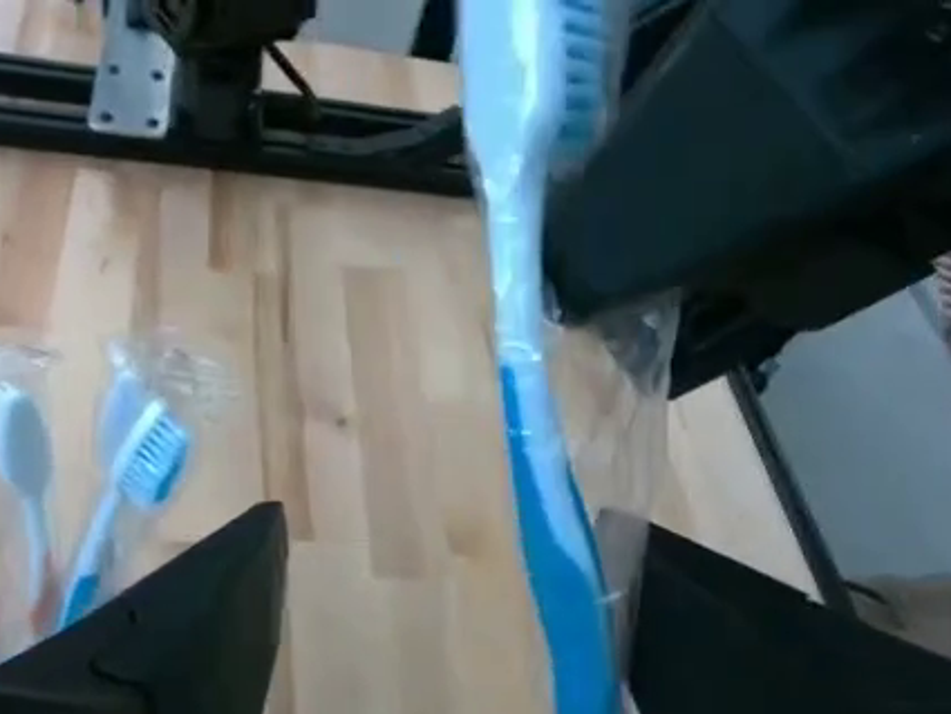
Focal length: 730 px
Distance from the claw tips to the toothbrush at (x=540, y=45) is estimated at 6.7 centimetres.
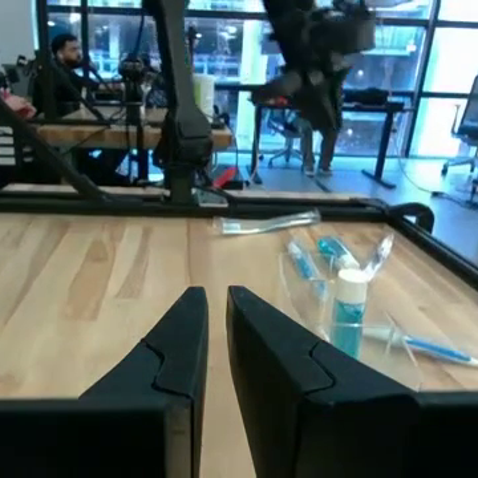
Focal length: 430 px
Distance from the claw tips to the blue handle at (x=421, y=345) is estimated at 37.3 centimetres.
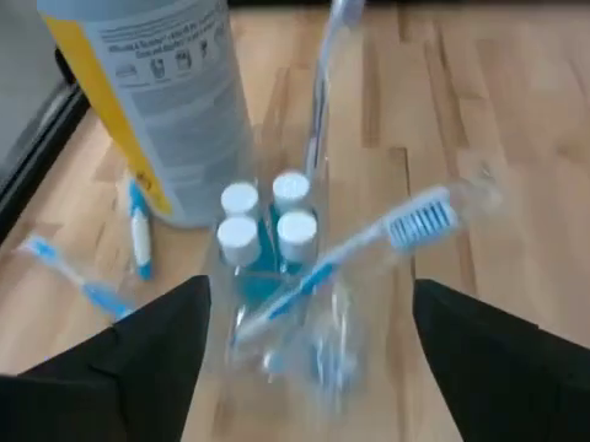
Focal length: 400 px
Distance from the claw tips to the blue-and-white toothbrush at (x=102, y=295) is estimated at 24.6 centimetres.
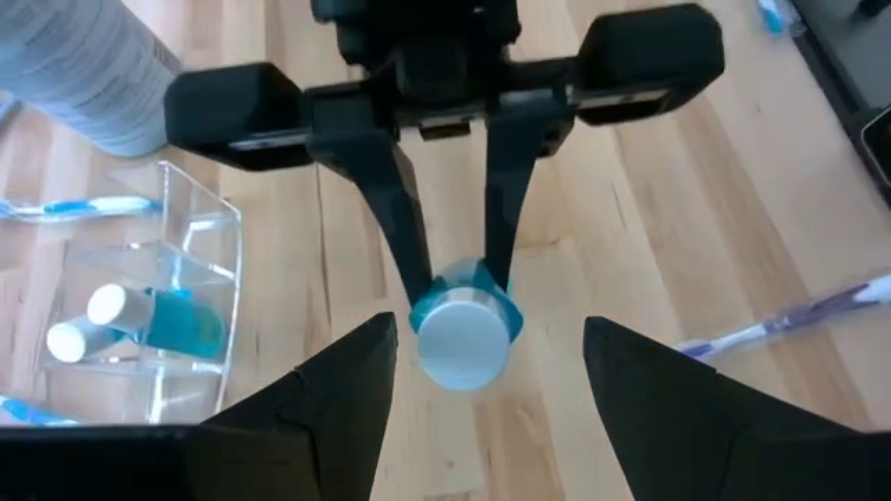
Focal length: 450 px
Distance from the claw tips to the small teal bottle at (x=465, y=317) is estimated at 0.8 centimetres.
